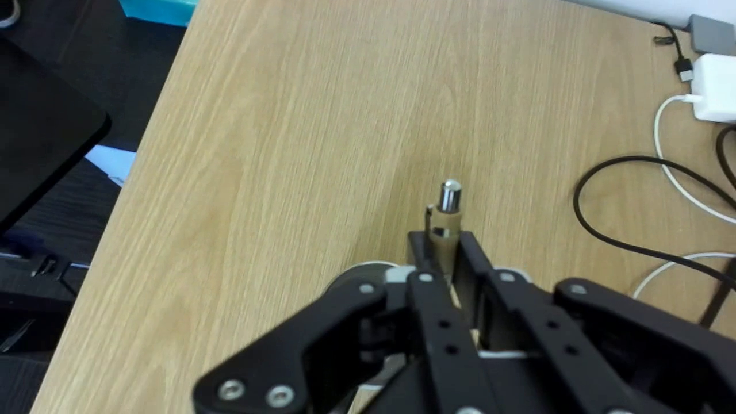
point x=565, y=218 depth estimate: 0.457m
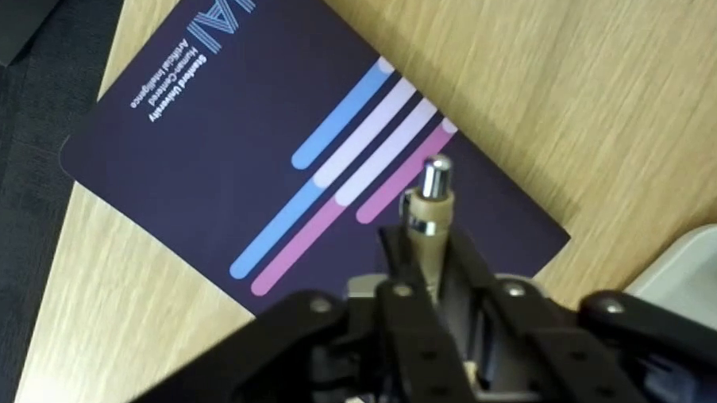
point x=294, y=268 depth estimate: 0.280m
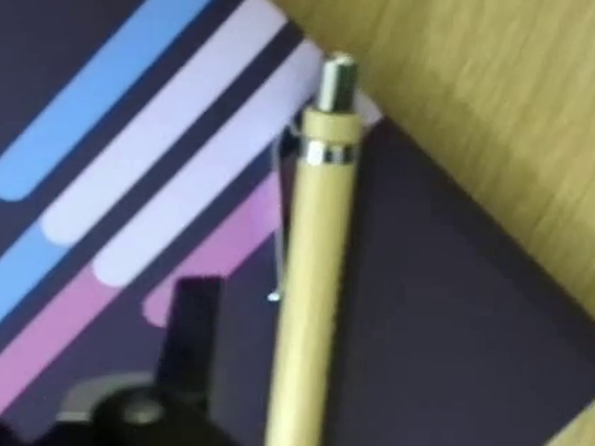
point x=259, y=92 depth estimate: 0.201m
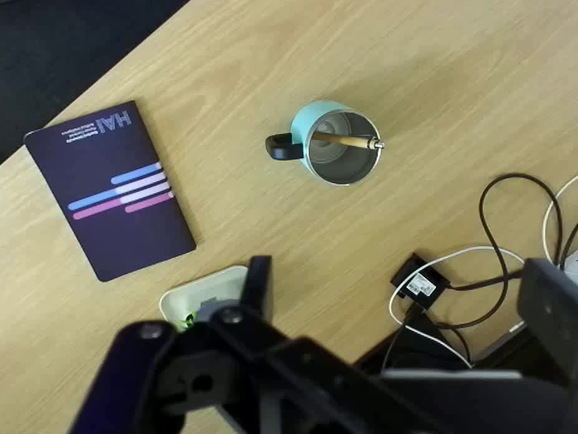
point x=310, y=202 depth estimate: 0.655m
